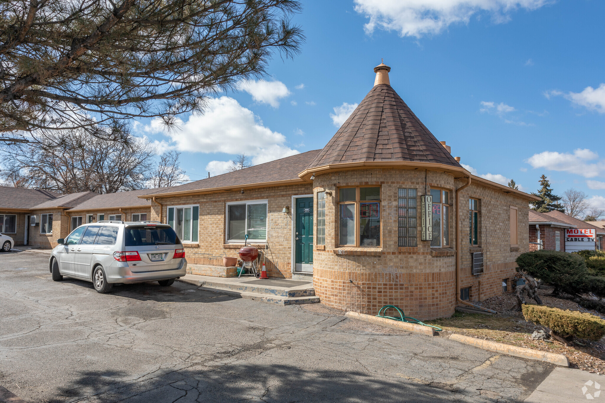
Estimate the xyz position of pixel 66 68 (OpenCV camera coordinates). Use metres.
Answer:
(-3.02, -1.70, 4.94)

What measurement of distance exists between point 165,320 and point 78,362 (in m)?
2.35

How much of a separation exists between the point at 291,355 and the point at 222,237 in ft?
28.4

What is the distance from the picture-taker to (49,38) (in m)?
4.74

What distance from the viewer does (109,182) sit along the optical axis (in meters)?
41.2

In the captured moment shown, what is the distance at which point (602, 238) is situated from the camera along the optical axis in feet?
113

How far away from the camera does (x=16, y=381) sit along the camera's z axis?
4516mm

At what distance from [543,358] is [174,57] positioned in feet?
23.9

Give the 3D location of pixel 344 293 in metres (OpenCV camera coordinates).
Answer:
(0.96, 2.10, 8.85)

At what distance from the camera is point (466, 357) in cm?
614

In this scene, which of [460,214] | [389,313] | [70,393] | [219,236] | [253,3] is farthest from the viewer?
[219,236]

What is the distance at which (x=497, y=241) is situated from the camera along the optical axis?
44.1 ft

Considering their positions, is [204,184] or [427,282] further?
[204,184]

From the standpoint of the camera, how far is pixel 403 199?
8727 millimetres

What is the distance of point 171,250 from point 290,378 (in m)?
6.27

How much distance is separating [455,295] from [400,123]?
463 cm

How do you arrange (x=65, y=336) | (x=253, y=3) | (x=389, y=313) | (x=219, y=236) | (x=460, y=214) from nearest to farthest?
(x=253, y=3) → (x=65, y=336) → (x=389, y=313) → (x=460, y=214) → (x=219, y=236)

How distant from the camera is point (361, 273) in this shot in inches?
344

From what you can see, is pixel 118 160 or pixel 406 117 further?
pixel 118 160

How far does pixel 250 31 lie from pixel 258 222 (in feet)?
27.5

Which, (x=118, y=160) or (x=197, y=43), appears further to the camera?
(x=118, y=160)

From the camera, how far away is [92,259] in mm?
10008

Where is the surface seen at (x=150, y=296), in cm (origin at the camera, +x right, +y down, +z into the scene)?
(-382, 239, 970)
